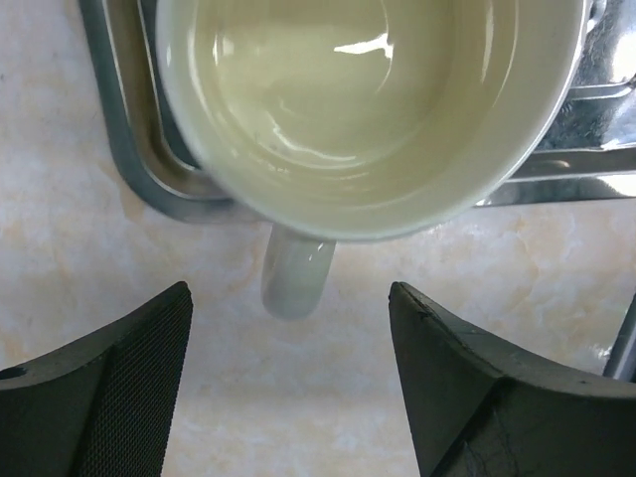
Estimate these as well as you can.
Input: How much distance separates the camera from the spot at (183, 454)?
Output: Depth: 0.253m.
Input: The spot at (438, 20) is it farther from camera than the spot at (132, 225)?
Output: nope
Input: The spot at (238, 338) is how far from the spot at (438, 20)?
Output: That's roughly 0.171m.
